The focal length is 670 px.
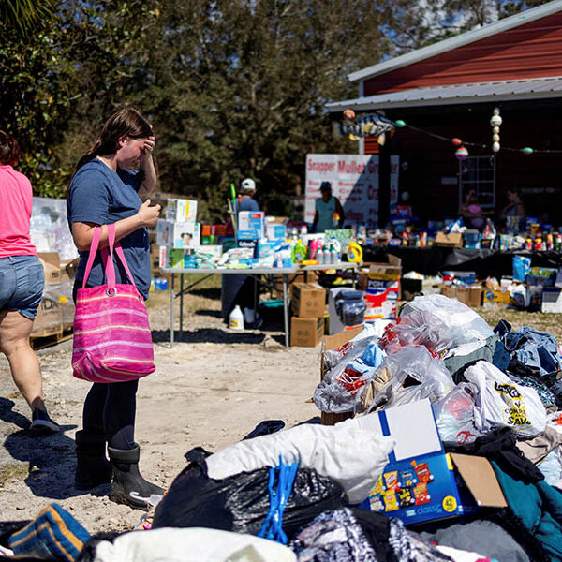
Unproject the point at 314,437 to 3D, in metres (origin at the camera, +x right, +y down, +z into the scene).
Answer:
(0.13, 0.59, 2.51)

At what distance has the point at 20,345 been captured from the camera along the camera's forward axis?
4.35m

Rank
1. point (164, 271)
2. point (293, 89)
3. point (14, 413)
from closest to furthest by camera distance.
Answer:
point (14, 413), point (164, 271), point (293, 89)

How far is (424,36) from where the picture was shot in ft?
109

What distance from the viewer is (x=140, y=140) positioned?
3.33 metres

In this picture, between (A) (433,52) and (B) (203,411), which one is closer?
(B) (203,411)

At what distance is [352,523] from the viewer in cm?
226

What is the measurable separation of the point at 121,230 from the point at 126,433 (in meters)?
1.00

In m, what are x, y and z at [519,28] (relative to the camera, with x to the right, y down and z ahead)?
(5.54, -5.87, 15.50)

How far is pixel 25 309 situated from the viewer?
4.34m

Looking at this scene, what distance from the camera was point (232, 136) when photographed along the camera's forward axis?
2220cm

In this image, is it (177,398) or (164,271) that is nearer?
(177,398)

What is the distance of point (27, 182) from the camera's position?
14.4ft

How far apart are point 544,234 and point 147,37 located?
13103 millimetres

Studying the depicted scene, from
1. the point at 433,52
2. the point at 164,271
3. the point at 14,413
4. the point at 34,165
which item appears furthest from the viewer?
the point at 433,52

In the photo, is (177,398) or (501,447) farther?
(177,398)

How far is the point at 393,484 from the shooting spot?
266cm

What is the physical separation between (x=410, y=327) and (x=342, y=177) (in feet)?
38.7

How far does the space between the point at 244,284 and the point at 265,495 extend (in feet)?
20.8

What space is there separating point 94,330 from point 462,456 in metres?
1.73

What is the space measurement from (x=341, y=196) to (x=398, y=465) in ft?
43.2

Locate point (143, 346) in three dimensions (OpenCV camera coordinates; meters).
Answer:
(-0.65, 0.31, 3.18)

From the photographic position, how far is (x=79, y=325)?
3.14m
